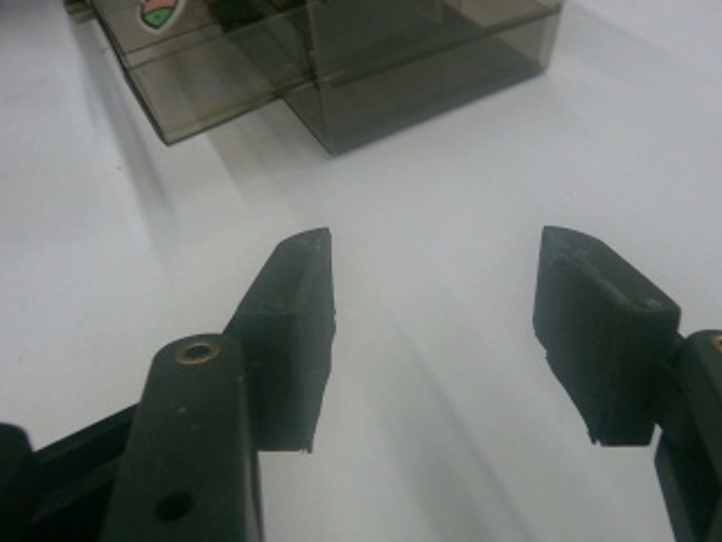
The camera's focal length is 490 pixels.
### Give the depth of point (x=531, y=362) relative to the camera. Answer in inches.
About 6.3 in from the camera.

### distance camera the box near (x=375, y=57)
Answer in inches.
Depth: 8.0 in.

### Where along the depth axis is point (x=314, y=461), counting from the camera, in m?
The camera is 0.147 m from point (x=314, y=461).

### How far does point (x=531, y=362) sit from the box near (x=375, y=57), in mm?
My estimate is 137 mm.

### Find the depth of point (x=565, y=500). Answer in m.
It's about 0.133 m away.

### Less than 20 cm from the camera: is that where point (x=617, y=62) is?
No

